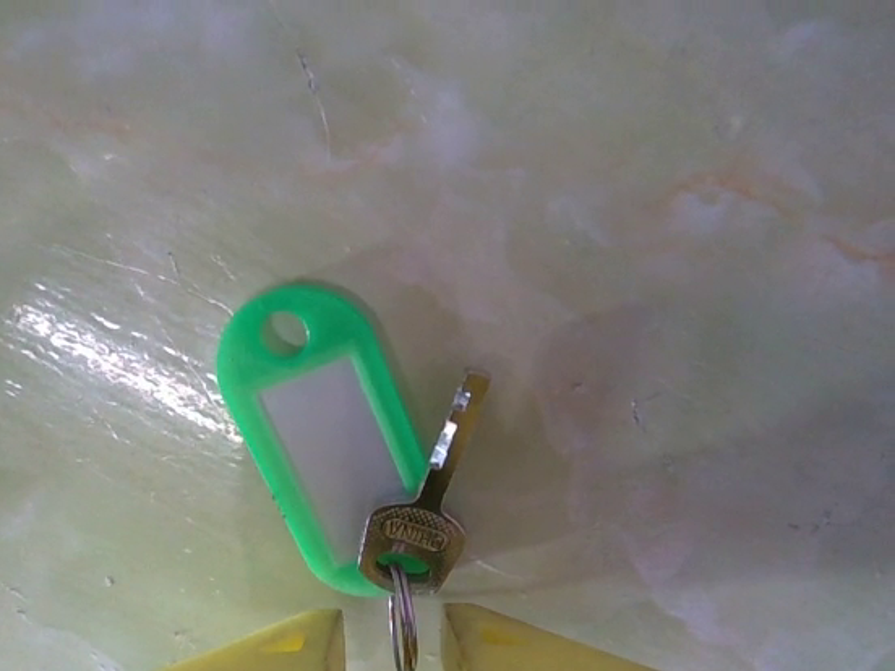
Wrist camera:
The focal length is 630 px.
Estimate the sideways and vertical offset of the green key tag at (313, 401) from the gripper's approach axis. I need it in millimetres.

Move 11mm left and 34mm up.

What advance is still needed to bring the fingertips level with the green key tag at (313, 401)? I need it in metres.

That'd be 0.010m.

